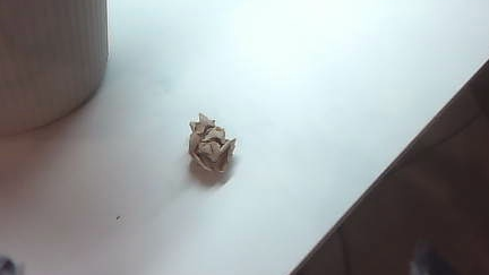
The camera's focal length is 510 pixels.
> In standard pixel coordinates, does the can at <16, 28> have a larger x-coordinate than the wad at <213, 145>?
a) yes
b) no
b
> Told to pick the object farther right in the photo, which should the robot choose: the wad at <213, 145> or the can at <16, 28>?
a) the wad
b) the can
a
